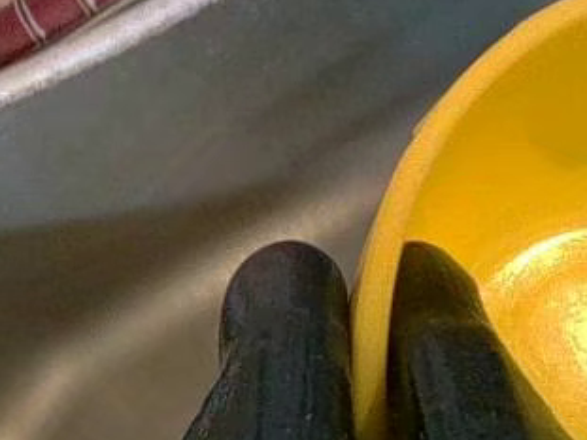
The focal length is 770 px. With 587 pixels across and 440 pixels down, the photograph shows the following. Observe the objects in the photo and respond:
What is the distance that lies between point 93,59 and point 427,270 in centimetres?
17.9

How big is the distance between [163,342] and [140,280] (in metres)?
0.03

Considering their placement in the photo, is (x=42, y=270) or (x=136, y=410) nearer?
(x=42, y=270)

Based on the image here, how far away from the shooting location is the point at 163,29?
236mm

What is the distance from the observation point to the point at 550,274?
128mm

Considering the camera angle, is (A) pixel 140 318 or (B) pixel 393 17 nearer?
(B) pixel 393 17

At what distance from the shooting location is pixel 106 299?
1.090 ft

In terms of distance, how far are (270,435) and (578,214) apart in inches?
3.32

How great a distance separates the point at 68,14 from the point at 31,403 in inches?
7.05

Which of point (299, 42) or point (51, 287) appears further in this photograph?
point (51, 287)

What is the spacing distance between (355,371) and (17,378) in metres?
0.29

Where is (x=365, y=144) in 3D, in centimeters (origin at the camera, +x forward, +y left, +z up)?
(32.2, -3.0, 3.2)

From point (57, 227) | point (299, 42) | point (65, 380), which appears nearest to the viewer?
point (299, 42)

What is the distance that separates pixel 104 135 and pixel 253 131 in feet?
0.19

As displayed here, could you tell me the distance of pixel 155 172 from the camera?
294 mm

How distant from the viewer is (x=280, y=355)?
71 mm

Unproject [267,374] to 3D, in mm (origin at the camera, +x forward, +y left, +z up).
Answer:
(69, 2, -14)

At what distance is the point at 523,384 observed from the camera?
69 mm

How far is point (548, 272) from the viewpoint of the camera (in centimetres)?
12.8

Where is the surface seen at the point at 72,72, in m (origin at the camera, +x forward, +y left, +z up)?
(0.237, 0.069, 0.046)

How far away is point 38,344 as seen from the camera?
0.33 m

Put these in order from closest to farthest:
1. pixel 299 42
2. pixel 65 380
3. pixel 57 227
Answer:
pixel 299 42 → pixel 57 227 → pixel 65 380

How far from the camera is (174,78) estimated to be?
25.8 cm
